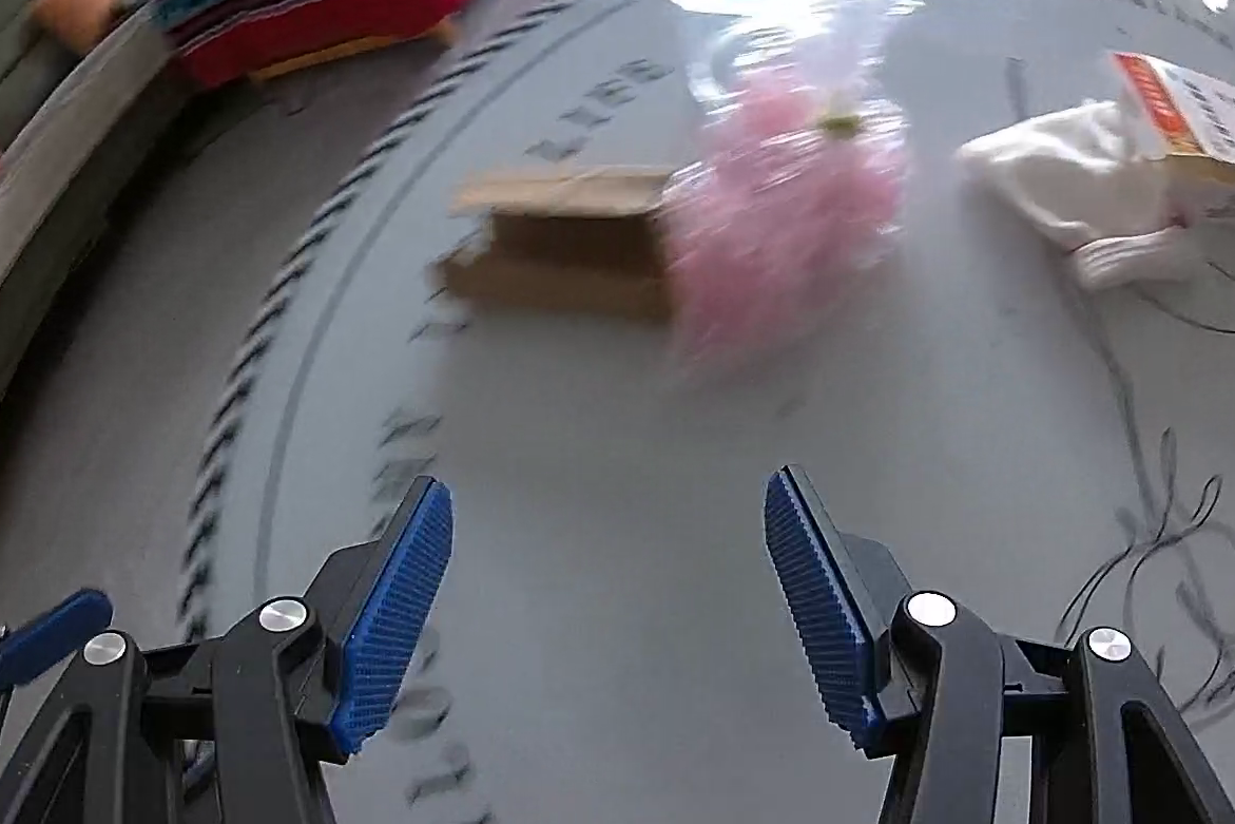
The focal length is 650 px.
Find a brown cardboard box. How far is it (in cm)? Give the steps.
Location: (564, 238)
Endpoints: (554, 170), (554, 310)
Apparent size = 310 - 170 = 140 px
Actual size ≈ 5.2 cm
Depth = focal length · actual size / apparent size = 650 · 5.2 / 140 = 24.1 cm
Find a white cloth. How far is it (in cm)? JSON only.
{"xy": [1074, 172], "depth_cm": 18.0}
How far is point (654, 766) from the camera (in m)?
0.149
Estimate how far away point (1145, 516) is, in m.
0.137
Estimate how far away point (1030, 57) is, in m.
0.246
